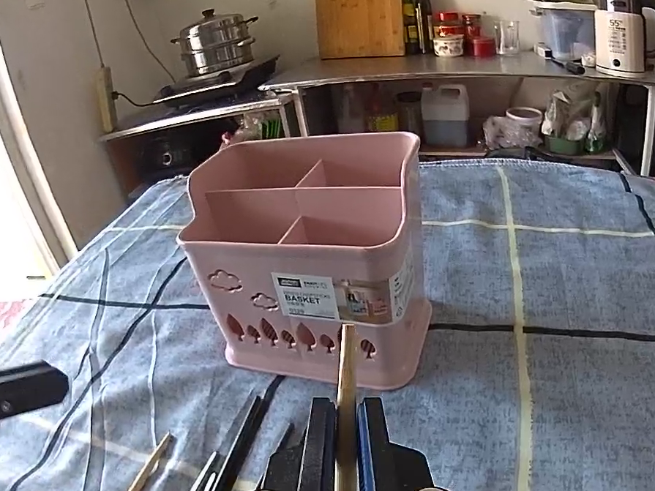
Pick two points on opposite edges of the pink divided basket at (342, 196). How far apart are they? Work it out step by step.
Physical size ≈ 17.2 cm
Edge pixels: (295, 138), (311, 378)
Size in pixels = √((311 − 295)² + (378 − 138)²) = 241 px
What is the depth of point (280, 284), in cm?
26.8
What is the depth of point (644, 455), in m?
0.21
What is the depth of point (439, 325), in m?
0.34
